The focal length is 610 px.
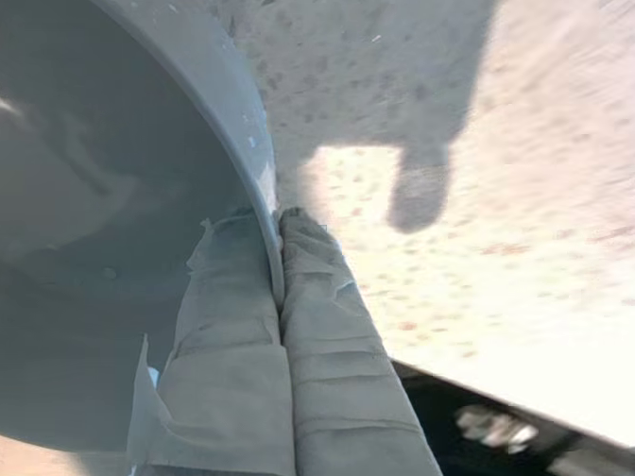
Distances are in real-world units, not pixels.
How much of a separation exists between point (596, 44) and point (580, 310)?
0.289ft

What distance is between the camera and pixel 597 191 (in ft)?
0.64

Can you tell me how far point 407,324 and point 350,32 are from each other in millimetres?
100

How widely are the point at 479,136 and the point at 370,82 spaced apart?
3.6 centimetres

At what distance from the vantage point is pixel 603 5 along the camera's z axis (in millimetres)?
167

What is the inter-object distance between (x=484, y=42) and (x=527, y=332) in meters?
0.10

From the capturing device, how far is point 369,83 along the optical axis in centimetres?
17.0

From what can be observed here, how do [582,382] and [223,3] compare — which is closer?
[223,3]

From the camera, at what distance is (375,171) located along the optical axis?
0.18m

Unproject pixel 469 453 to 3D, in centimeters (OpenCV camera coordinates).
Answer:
(6.8, 9.9, 28.9)

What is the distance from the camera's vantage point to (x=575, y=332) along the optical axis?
0.733 ft

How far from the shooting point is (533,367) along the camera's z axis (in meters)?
0.23

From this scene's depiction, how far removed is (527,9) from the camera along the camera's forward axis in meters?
0.17

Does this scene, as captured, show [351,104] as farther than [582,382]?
No

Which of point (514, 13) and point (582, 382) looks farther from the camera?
point (582, 382)

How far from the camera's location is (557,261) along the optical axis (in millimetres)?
207

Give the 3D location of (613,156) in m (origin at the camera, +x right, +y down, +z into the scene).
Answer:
(0.082, -0.023, 0.190)

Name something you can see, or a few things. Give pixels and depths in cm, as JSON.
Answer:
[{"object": "worktop", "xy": [545, 112], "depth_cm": 18.1}]
